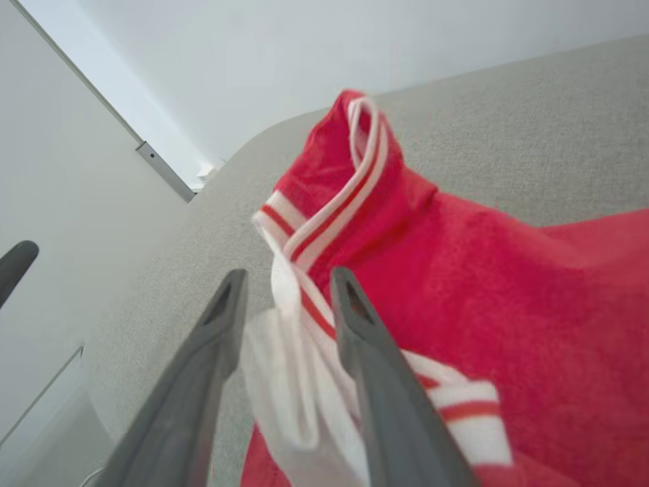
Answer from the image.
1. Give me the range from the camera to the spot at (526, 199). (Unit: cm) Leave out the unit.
20.7
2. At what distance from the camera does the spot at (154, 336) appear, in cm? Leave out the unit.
29.0
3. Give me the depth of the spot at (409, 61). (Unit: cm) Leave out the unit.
53.7
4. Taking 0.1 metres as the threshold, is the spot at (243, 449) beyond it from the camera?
Yes
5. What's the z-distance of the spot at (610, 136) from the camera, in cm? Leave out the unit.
21.5
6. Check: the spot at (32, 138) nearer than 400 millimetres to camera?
No
